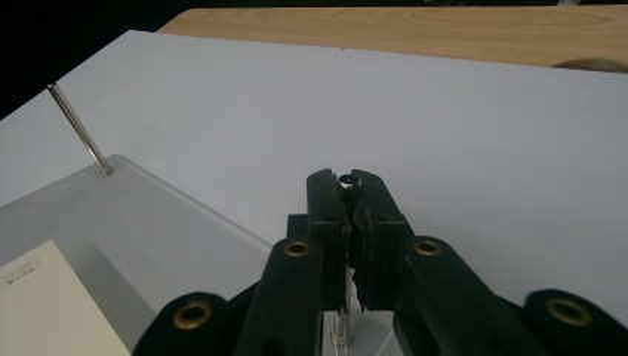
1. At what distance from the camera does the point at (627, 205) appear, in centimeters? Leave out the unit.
12.2
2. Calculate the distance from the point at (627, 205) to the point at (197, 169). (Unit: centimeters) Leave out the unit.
21.9
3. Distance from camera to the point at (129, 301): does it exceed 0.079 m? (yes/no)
yes
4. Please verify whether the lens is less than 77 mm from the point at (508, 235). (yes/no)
no
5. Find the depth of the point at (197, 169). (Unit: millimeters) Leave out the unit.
216
